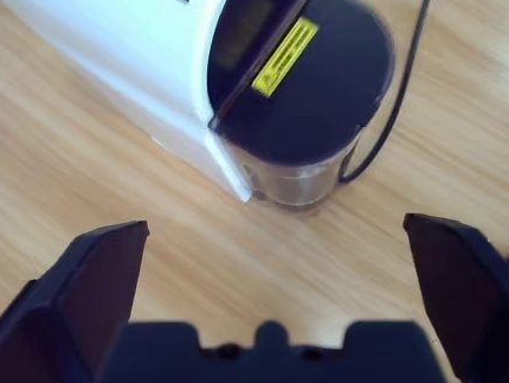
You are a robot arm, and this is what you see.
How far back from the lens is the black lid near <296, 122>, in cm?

It's about 18.9 centimeters away.

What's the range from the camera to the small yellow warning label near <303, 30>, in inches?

Estimated at 7.6 inches.

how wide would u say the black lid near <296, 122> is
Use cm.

Maybe 6.5 centimeters.

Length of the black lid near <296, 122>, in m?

0.100 meters, roughly.

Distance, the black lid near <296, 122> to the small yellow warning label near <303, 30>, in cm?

About 5.3 centimeters apart.

